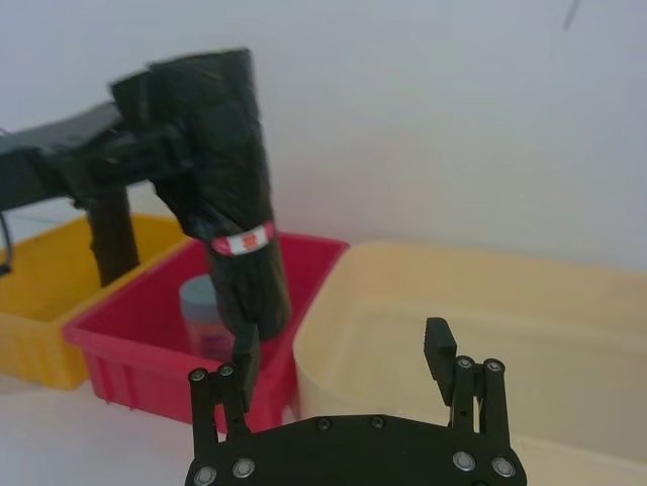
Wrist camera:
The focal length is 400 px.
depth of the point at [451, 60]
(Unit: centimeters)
44.7
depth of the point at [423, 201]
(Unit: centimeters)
51.1
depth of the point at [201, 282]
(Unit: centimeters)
34.8
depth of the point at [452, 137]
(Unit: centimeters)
47.5
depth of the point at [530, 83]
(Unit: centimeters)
43.7
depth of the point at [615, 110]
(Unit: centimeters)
42.8
